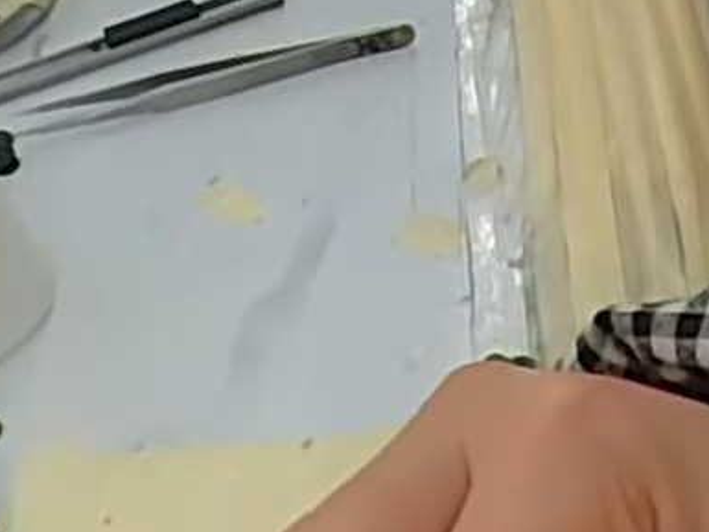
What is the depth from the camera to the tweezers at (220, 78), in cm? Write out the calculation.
Edge pixels: (23, 118), (413, 27)
True size parallel to the image plane ≈ 12.7 cm
Size in the image = sqrt((413 - 23)^2 + (118 - 27)^2) = 400 px
Focal length ≈ 1340 px
Depth = focal length * true size / size in the image = 1340 * 12.7 / 400 = 42.5 cm
